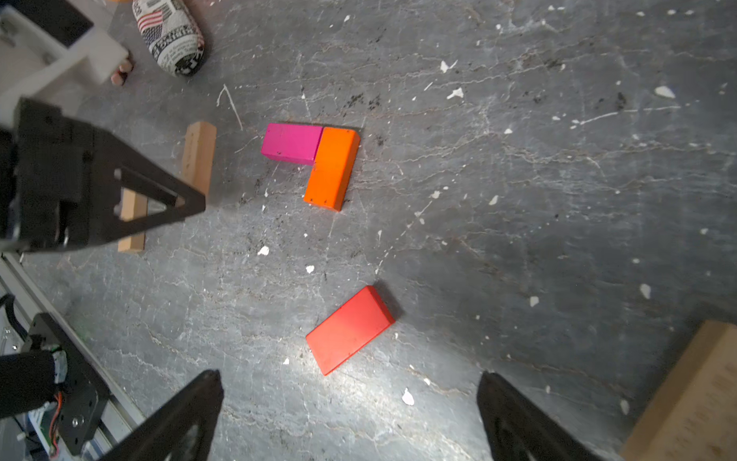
What's the depth to the point at (90, 280)? A rough figure will do. Spell it out.
Answer:
thirty-two centimetres
Need depth of the point at (509, 296) from the camera. A rough figure will do. Spell it out.
Answer:
seventeen centimetres
Find the depth of the point at (296, 204). A rough figure will do. Spell it out.
Answer:
twenty-three centimetres
Please give distance of the point at (90, 280) from the point at (296, 204). A rough figure will do. Spell it out.
Answer:
thirty-two centimetres
How far back from the lens is the point at (421, 290)? A rough figure will do. Spell it out.
Answer:
nineteen centimetres
Estimate the distance from the camera to the point at (633, 384). A rough figure will do. Spell it out.
Answer:
fourteen centimetres
Find the real distance, not the image one, between the point at (509, 296) and the point at (421, 290). A rough figure will do. Spell it out.
Answer:
five centimetres
How far away does the point at (392, 240) sit from the point where this was shot? A rough figure will do. Spell it out.
Answer:
twenty centimetres
